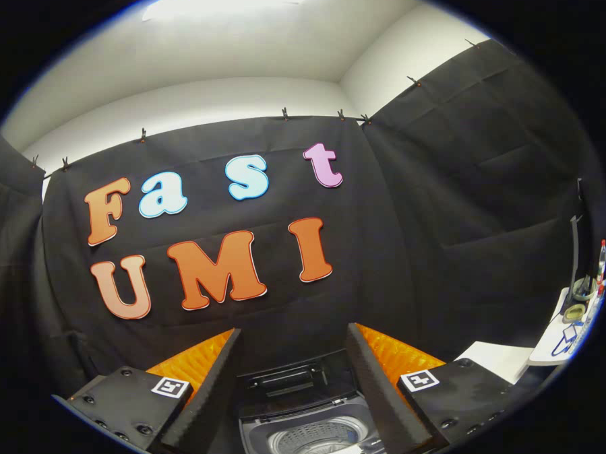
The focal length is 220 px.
Tell me the distance from the camera to the spot at pixel (x=258, y=141). Report lengths in cm. Reply in plain English. Close to 109.6 centimetres.
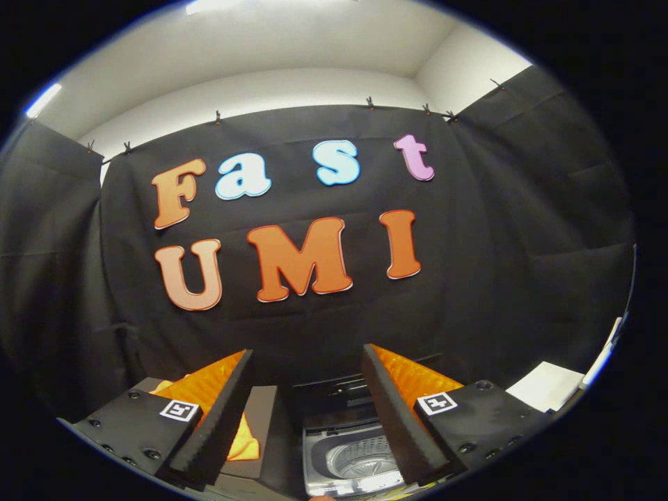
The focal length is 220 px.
Tell me the distance from the camera to the spot at pixel (x=472, y=335). Report lengths in cm. Reply in plain English. Close to 91.9 centimetres.
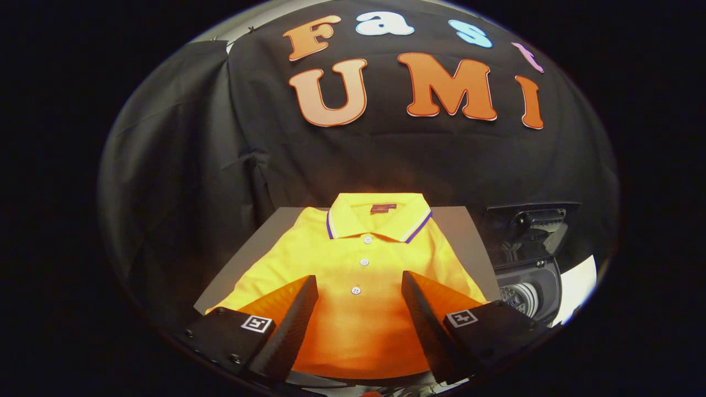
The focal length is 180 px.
Tell me the distance from the camera to the grey table near (x=469, y=231). Report lengths in cm. Reply in plain English. Close to 25.5 centimetres.
